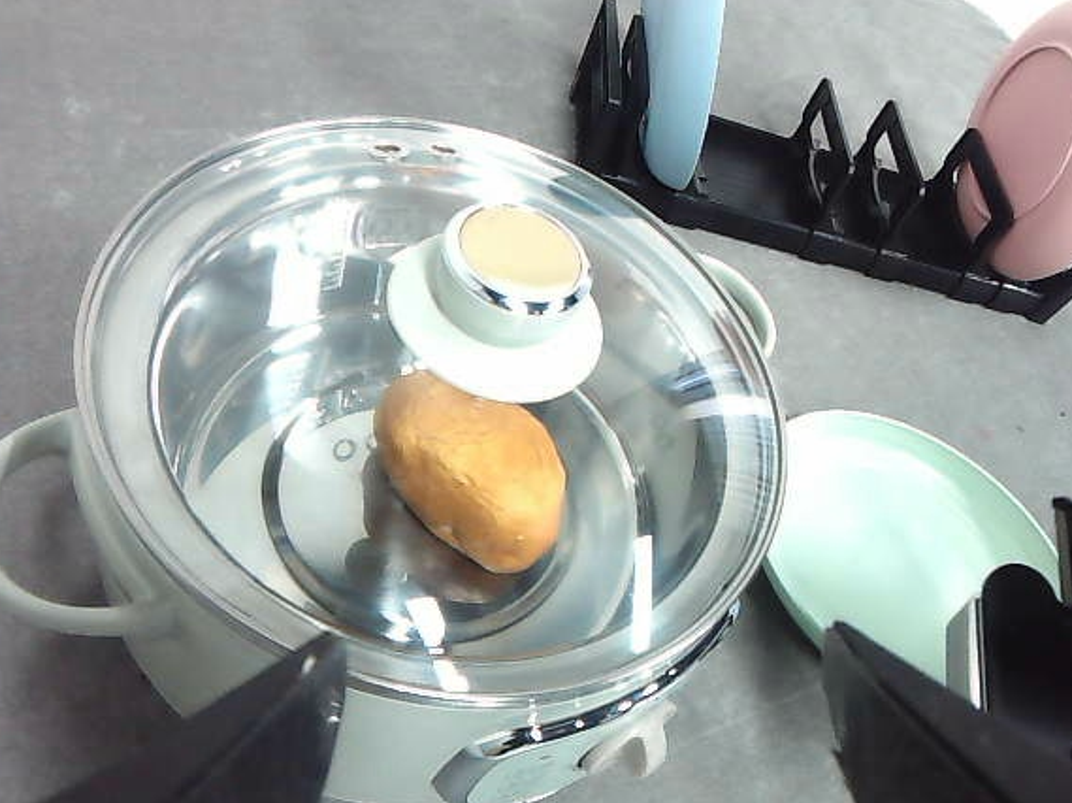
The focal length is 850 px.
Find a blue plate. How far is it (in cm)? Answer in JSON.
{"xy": [684, 78], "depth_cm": 49.2}
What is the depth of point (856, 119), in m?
0.800
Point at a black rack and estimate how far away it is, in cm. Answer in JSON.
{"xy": [818, 191], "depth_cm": 65.8}
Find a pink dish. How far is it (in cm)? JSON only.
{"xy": [1063, 125], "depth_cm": 59.6}
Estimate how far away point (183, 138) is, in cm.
50.6
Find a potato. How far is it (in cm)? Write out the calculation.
Location: (470, 470)
Endpoints: (377, 407), (563, 525)
Size in pixels = sqrt((563 - 377)^2 + (525 - 407)^2) = 220 px
Actual size ≈ 8.8 cm
Depth = focal length * actual size / size in pixels = 850 * 8.8 / 220 = 34.0 cm
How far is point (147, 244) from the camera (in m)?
0.285
